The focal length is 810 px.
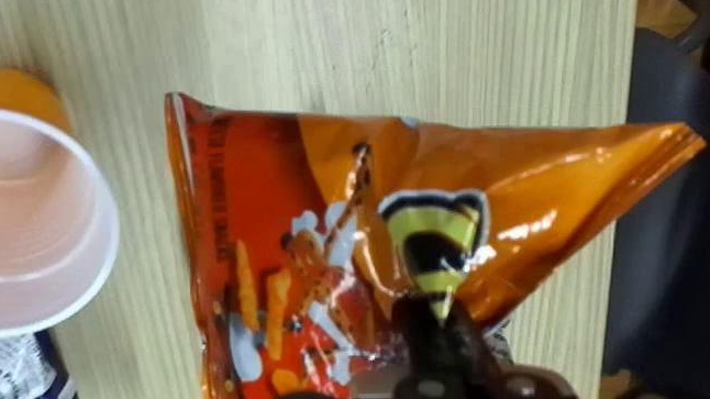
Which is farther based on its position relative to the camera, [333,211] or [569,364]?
[569,364]

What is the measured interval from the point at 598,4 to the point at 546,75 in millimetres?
43

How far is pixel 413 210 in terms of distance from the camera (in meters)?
0.164

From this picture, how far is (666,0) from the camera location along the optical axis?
1.216 m

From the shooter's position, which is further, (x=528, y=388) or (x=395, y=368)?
(x=395, y=368)

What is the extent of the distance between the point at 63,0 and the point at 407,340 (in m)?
0.291

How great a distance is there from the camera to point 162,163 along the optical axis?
0.420 meters

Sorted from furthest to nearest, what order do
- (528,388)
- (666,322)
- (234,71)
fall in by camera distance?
(666,322) > (234,71) > (528,388)

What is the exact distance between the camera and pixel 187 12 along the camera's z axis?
39.3cm

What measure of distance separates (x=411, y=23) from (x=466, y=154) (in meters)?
0.270

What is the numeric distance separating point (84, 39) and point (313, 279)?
0.261m

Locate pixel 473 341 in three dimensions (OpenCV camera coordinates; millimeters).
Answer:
(21, 26, 147)

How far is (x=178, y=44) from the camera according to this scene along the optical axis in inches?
15.65

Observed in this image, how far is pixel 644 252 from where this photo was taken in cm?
83.1

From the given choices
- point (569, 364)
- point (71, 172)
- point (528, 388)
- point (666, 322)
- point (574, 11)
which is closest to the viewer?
point (528, 388)

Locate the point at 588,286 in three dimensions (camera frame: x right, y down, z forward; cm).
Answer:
(15.4, 5.9, 54.7)

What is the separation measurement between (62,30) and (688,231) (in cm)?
66.2

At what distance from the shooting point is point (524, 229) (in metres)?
0.165

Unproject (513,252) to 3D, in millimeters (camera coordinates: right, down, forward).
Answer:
(32, 11, 165)

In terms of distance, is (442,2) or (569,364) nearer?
(442,2)

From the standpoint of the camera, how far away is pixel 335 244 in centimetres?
17.0

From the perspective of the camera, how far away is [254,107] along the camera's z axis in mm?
420

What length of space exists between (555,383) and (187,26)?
1.012ft
